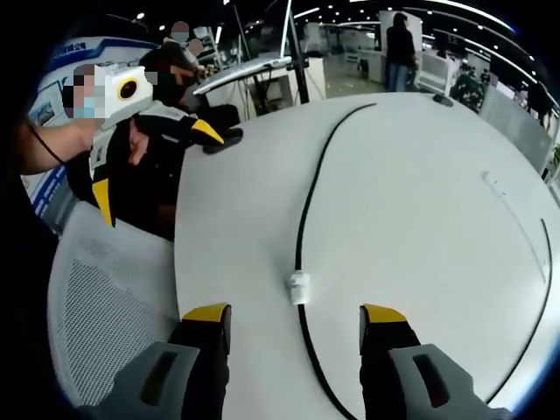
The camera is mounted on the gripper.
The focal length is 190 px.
Query: Tell me how far it is between point (348, 143) and point (327, 290). I need it in centimetres. No need to be exact. Format: JSON
Result: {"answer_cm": 26}
Query: Which one is closer to the lens, point (348, 143) or point (289, 362), in this image? Format: JSON
Result: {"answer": "point (289, 362)"}
Query: Work out which of point (327, 290) and point (239, 269) is closer to the camera. Format: JSON
Result: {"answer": "point (327, 290)"}
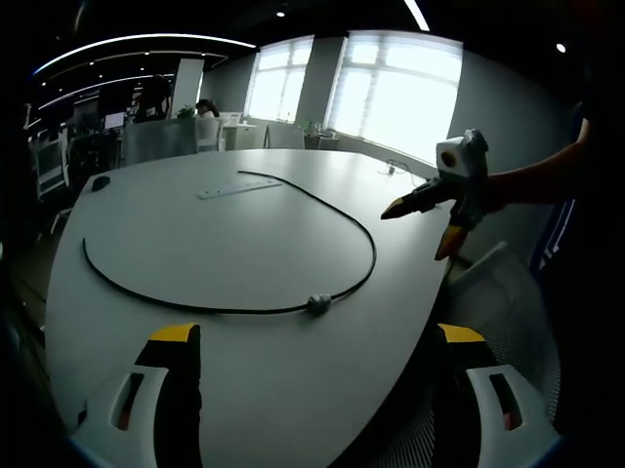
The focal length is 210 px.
Query: Tell me how far it is between point (449, 126) and point (406, 101). I need it in centimetres. No need to be exact. Format: JSON
Result: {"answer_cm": 69}
Query: Which one is closer to the lens, point (348, 146) or point (406, 101), in this image? Format: JSON
Result: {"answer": "point (406, 101)"}
Query: Work out which of point (248, 229) and point (449, 126) is closer to the camera. Format: JSON
Result: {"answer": "point (248, 229)"}
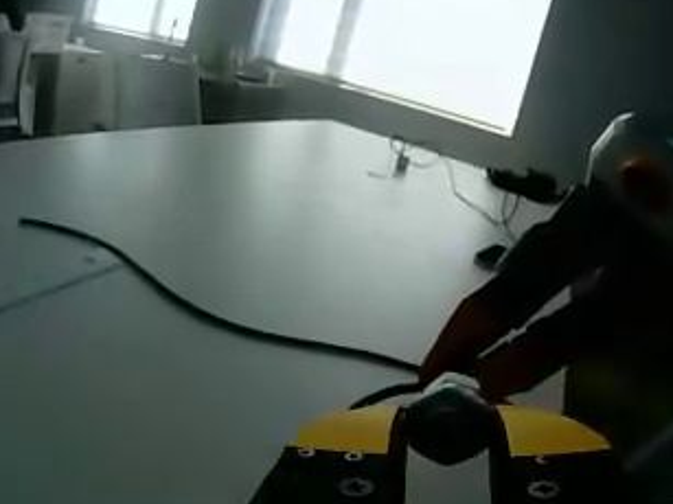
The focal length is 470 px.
Query: Tell me how far it is between point (470, 248) and point (196, 470). I need it in centimetres. No need to be exact. Format: JSON
Result: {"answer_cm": 74}
Query: Which one is closer to the lens, point (222, 439) or point (200, 14), in this image? Format: JSON
Result: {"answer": "point (222, 439)"}
Query: Work out which of point (196, 470) and point (301, 38) is closer to the camera. Format: JSON
Result: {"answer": "point (196, 470)"}
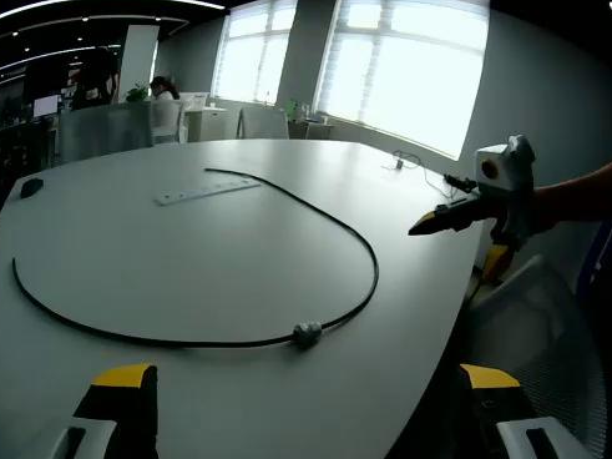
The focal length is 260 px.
Query: Tell me how far it is between point (251, 121) and point (344, 316). I need it in centimetres. No need to be exact. Format: JSON
Result: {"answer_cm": 186}
Query: Which one is closer to the lens, point (349, 166) or point (180, 116), in this image? Format: JSON
Result: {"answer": "point (349, 166)"}
Query: Work out which of point (253, 282) and point (292, 125) is closer to the camera. Format: JSON
Result: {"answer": "point (253, 282)"}
